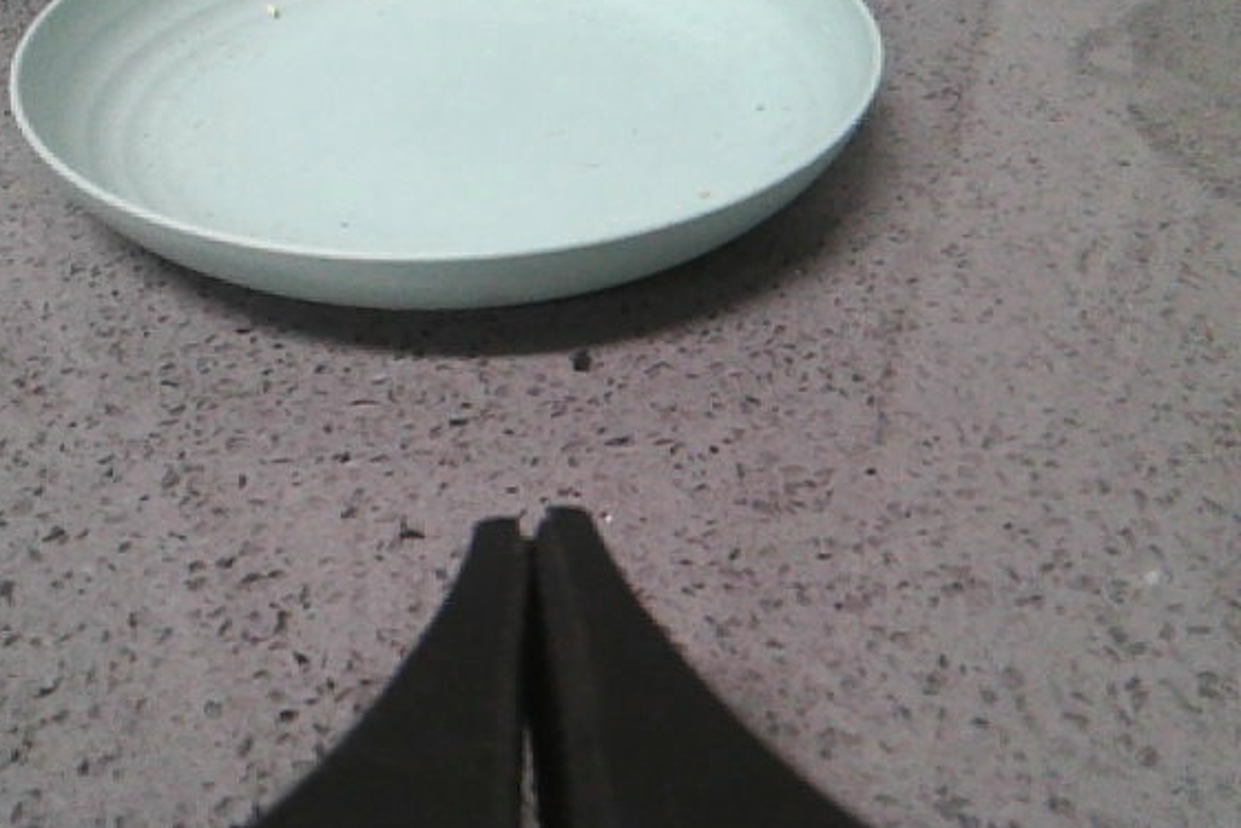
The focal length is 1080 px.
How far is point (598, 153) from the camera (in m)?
0.257
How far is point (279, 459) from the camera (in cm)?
18.4
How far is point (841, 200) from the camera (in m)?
0.247
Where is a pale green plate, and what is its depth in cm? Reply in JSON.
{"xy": [445, 91], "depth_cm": 28.2}
